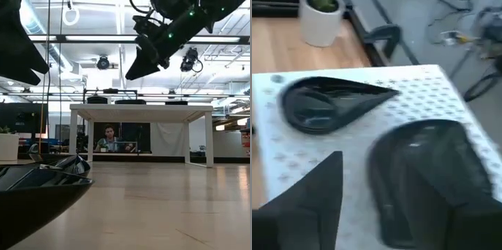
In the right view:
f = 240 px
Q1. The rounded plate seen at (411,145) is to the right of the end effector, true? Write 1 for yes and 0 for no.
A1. 1

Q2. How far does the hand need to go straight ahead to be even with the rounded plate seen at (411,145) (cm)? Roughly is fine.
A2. 6

